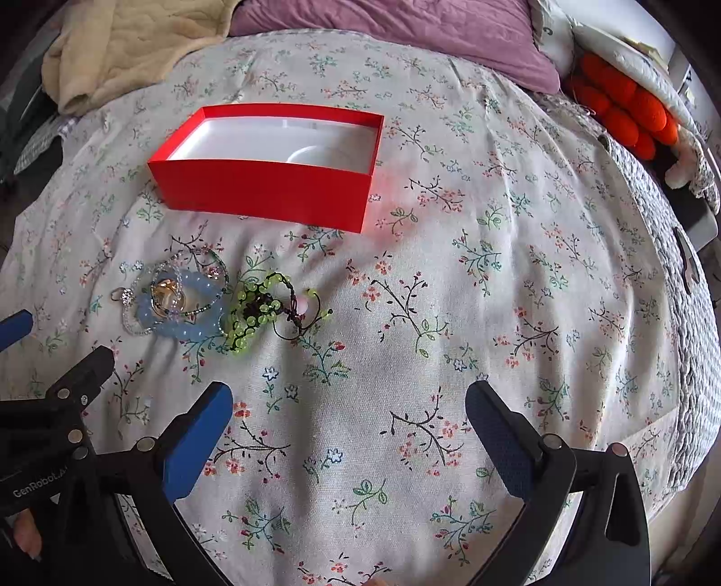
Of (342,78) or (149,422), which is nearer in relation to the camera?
(149,422)

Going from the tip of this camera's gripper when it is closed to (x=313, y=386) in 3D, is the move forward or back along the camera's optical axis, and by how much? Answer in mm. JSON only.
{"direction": "forward", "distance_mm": 30}

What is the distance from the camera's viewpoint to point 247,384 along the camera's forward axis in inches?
6.23

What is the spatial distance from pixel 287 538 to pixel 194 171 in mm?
254

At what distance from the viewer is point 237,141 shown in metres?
0.199

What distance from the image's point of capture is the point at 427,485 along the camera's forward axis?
0.136 m

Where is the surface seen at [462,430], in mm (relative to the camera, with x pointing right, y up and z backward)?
(69, -79, -151)

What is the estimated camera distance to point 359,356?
16.9cm

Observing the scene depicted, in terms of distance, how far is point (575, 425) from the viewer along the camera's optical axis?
144 millimetres

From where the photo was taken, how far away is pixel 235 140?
199mm

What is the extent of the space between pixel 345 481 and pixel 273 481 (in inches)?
1.66

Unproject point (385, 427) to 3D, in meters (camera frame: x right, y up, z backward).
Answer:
(0.019, -0.071, -0.149)

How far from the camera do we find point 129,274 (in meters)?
0.178

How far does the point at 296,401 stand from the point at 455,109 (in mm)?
394

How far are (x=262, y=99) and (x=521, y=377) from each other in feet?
1.398

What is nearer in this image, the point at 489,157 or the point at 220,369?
the point at 220,369

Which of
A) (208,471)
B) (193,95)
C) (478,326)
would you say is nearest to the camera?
(208,471)

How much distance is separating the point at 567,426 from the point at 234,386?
23.7cm

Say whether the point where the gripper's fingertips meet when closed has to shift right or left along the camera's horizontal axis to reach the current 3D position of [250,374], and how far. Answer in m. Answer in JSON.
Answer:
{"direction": "left", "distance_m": 0.065}

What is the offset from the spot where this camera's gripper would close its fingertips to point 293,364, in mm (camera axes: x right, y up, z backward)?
(-37, -1, -37)

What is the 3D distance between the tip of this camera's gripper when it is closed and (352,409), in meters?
0.034

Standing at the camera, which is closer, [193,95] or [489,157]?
[489,157]

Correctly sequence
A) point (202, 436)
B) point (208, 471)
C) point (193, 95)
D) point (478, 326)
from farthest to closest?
point (193, 95) → point (478, 326) → point (208, 471) → point (202, 436)

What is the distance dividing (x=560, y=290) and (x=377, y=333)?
0.174 metres

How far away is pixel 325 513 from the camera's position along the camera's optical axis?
125 millimetres

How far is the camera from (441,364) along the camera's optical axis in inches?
6.66

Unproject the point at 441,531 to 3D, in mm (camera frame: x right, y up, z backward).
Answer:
(55, -141, -123)
